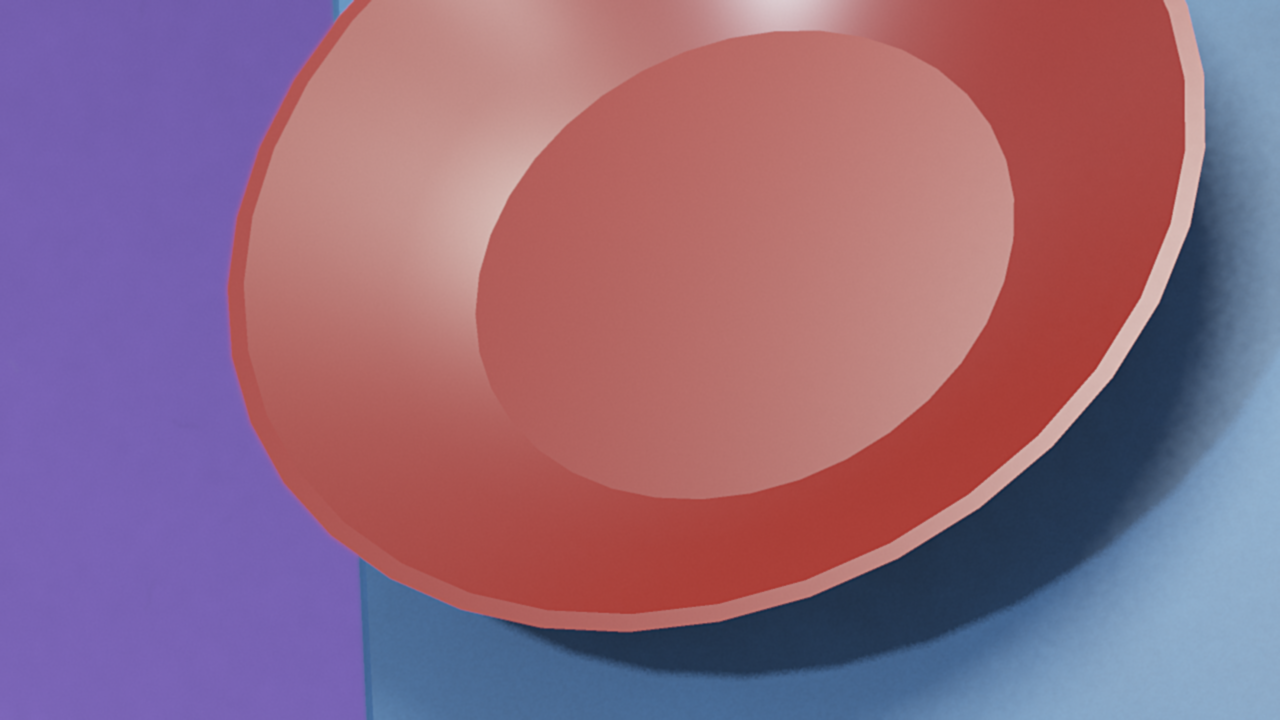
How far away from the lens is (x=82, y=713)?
173.6 cm

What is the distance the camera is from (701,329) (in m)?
0.712

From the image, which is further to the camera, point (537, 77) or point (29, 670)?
point (29, 670)

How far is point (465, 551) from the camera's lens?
683mm

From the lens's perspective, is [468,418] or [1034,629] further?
[468,418]

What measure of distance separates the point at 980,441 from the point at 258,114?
4.062ft

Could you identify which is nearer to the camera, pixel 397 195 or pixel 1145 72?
pixel 1145 72

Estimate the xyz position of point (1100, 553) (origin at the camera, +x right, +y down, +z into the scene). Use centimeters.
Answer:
(7.0, 2.9, 66.9)

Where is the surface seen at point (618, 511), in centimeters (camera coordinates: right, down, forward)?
(-0.3, 2.4, 69.4)

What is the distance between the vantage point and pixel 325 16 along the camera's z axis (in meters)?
1.900

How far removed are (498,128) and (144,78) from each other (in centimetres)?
118.8

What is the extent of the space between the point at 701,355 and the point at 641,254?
0.081 ft

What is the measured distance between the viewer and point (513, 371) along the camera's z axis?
0.719 m

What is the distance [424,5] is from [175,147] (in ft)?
3.776

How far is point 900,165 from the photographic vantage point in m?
0.717

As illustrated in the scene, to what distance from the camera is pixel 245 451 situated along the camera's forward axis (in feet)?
5.848

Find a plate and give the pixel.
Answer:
[697,282]

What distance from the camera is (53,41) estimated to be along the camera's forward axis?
1944 mm
